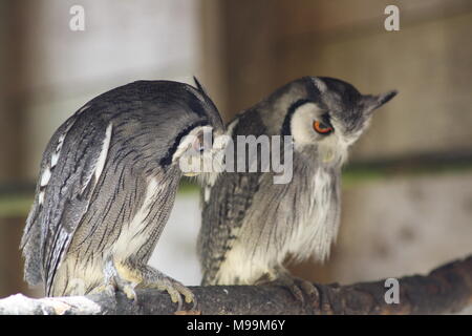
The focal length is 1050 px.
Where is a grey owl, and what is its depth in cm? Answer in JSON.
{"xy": [294, 205], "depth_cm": 88.5}
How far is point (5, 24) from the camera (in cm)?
101.6
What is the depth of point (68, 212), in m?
0.726
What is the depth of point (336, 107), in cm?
78.3
